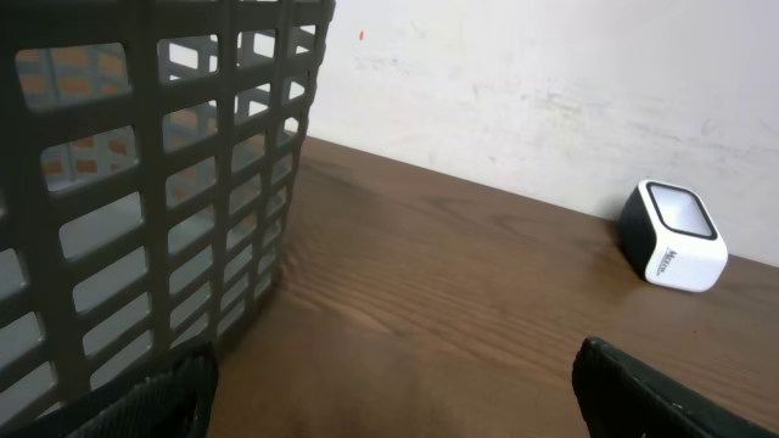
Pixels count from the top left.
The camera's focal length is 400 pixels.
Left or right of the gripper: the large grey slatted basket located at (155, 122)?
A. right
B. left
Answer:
B
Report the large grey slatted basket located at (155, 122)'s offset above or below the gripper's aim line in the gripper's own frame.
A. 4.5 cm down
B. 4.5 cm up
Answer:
B
